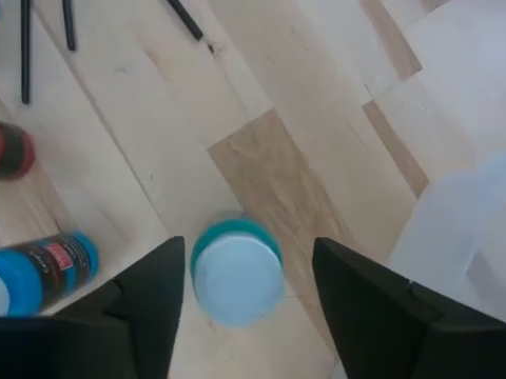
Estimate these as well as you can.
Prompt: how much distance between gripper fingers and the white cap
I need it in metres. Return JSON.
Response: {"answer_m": 0.013}

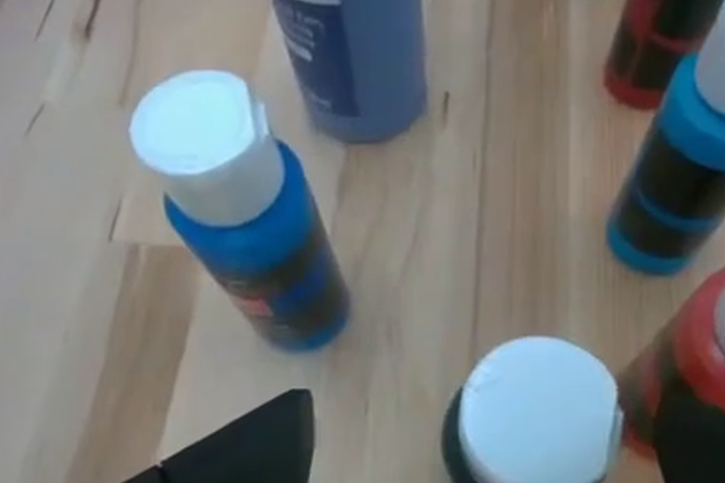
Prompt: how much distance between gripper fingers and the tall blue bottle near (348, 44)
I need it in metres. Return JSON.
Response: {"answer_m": 0.138}

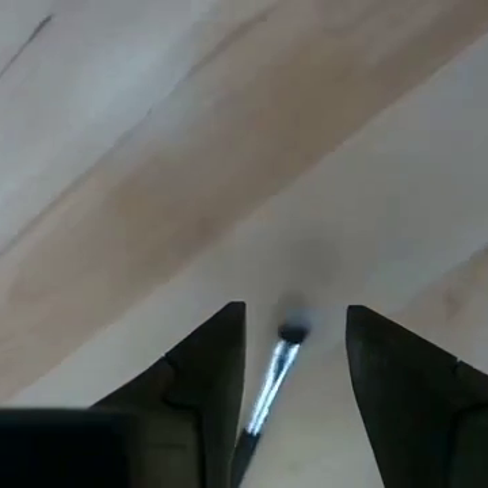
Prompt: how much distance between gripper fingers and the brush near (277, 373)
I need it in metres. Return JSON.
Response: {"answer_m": 0.026}

